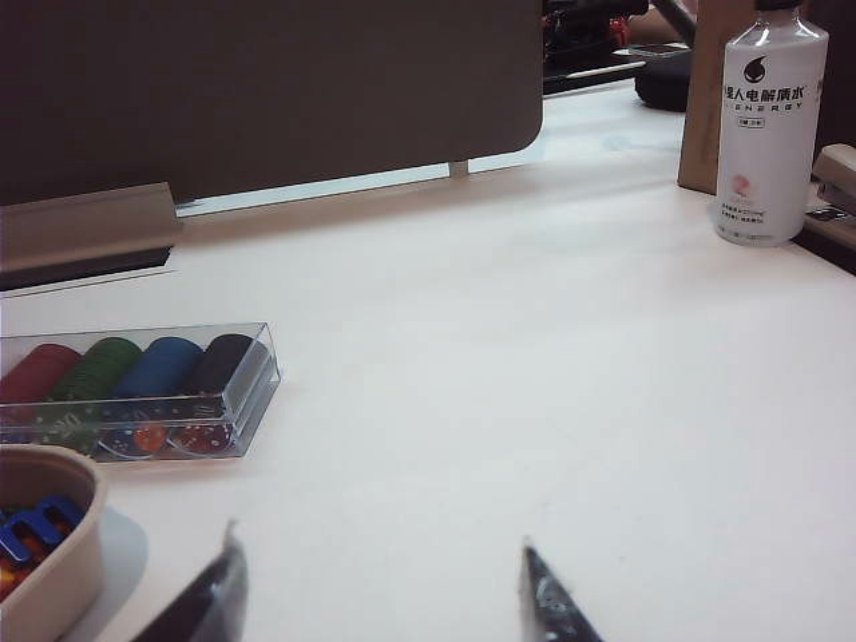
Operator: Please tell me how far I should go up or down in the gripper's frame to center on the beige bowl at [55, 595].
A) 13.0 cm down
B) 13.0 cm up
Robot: A
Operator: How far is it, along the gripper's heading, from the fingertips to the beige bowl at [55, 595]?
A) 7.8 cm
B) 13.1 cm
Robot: A
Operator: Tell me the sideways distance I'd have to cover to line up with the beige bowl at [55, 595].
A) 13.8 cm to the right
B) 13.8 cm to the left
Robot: B
